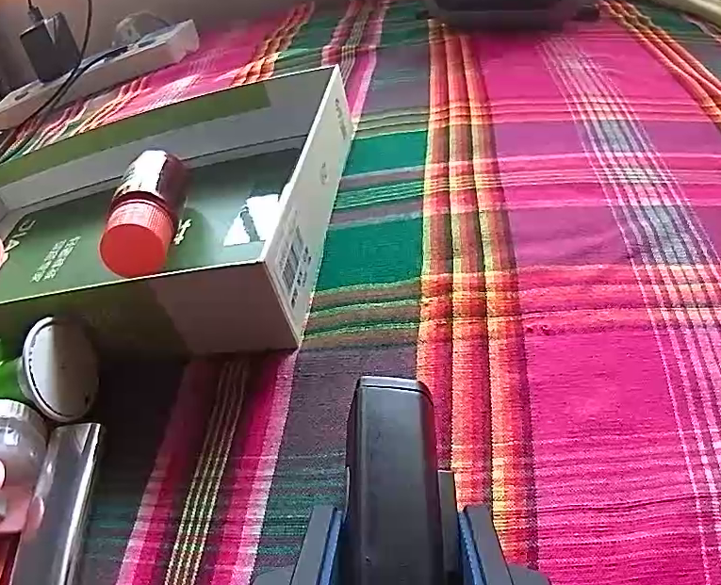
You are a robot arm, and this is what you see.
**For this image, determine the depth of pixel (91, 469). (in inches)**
Approx. 6.0 inches.

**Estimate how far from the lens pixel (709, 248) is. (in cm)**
Approx. 17.3 centimetres.

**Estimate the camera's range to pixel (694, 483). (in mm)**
Approx. 115 millimetres.

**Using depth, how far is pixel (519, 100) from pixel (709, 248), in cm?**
Approx. 14.1 centimetres.

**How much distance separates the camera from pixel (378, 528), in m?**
Approx. 0.101 metres.

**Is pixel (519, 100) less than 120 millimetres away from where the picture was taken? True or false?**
False.

